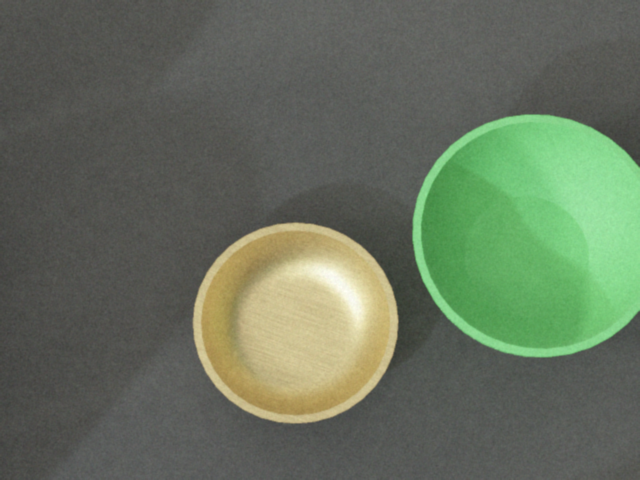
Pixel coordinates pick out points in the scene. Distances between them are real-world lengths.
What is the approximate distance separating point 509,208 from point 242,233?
109 mm

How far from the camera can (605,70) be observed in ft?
2.461

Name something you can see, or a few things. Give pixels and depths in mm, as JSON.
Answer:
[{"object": "bowl", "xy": [295, 323], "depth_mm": 717}]

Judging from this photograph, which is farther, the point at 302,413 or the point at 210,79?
the point at 210,79

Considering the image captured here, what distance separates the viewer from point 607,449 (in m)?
0.710

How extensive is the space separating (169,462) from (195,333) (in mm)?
53

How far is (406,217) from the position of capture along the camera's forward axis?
733mm

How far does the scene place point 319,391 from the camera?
707mm

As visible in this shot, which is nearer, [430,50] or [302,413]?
[302,413]

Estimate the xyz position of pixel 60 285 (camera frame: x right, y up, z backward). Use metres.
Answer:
(-0.104, -0.018, -0.724)

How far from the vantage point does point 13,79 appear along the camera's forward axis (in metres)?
0.746

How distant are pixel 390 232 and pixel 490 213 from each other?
0.041 metres

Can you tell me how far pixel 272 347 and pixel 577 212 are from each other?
13.5cm

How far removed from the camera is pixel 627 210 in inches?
28.00

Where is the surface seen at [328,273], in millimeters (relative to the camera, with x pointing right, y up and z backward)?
(3, -13, -720)

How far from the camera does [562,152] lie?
71.7 cm

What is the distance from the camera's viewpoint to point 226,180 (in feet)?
2.415
